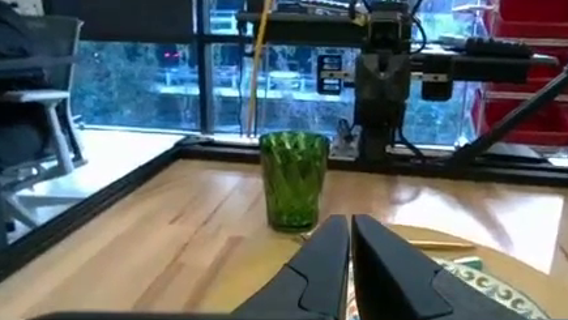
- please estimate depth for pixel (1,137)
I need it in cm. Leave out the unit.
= 155.8
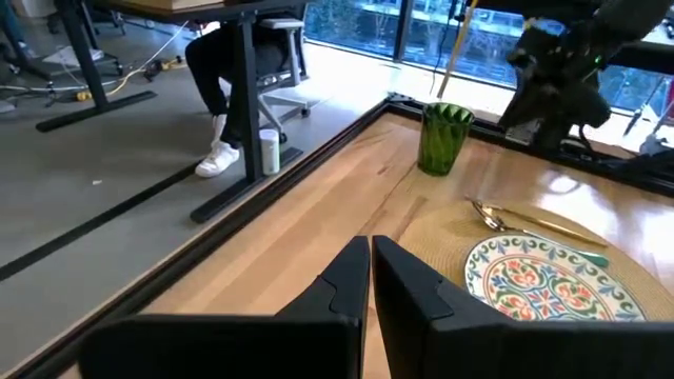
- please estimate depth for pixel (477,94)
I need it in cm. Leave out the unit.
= 299.5
